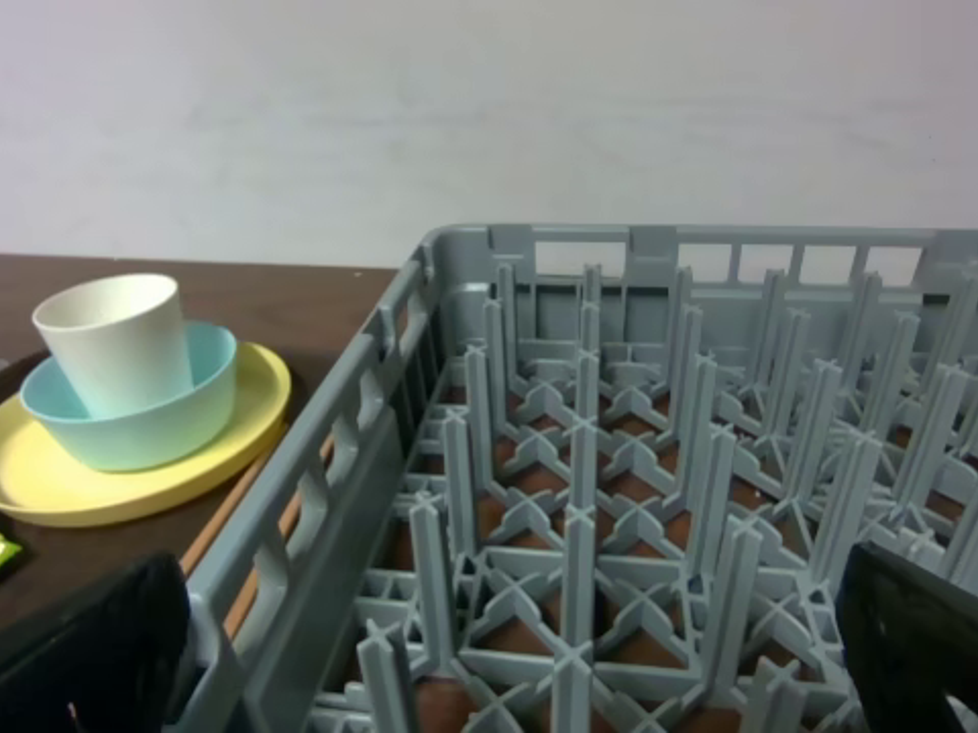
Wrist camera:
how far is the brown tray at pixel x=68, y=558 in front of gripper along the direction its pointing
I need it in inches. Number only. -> 7.3
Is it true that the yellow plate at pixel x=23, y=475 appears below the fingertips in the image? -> no
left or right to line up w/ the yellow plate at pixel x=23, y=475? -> left
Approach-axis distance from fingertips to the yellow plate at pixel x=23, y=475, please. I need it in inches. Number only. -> 9.6
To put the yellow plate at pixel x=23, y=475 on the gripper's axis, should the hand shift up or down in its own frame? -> down
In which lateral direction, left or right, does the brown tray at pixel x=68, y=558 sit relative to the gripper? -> left
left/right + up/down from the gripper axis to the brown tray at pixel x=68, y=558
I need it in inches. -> 8.6 to the left, 6.1 down
